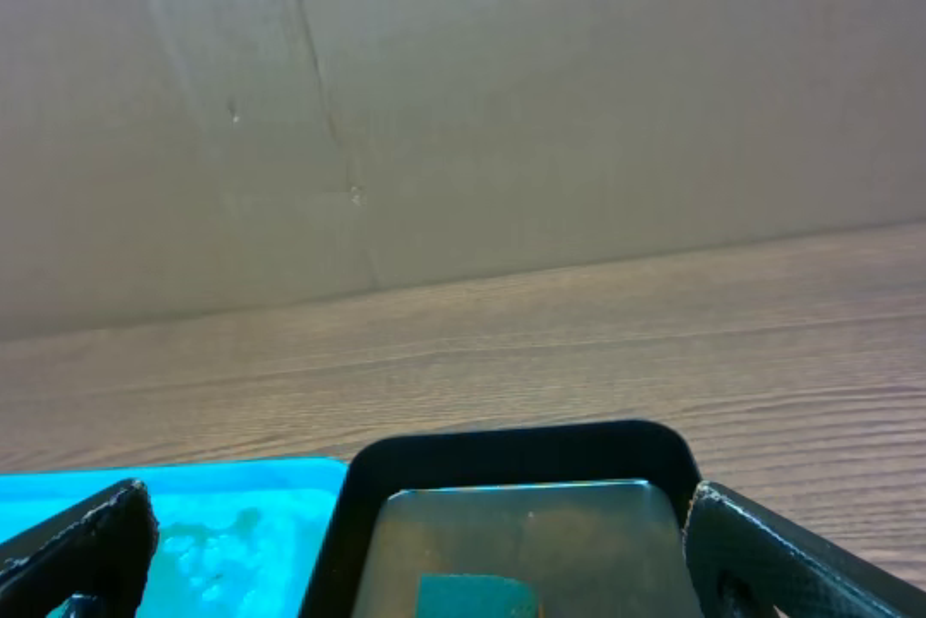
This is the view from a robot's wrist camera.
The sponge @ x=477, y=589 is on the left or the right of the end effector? To line up with the sponge @ x=477, y=589, the gripper must shift right.
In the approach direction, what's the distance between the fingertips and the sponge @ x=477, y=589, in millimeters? Looking down the gripper's axis, the fingertips are behind the sponge @ x=477, y=589 by 102 millimeters.
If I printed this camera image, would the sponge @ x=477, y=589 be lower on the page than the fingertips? Yes.
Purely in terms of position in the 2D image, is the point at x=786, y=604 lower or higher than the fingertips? In the 2D image, the point at x=786, y=604 appears lower than the fingertips.
